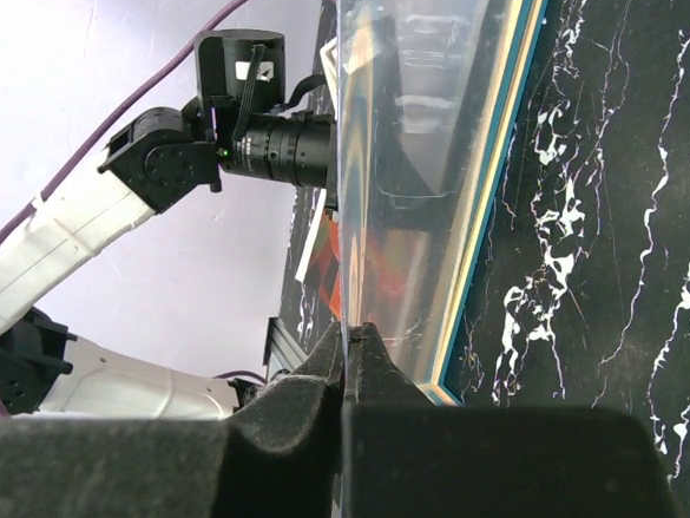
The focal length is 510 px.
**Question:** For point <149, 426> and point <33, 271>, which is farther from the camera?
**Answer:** Point <33, 271>.

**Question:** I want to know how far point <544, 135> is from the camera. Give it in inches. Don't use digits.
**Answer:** Fourteen inches.

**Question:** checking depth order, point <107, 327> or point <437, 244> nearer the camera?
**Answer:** Point <437, 244>.

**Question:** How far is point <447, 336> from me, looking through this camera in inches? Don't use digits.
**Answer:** Eighteen inches.

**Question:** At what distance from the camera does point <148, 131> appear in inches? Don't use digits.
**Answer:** Sixteen inches.

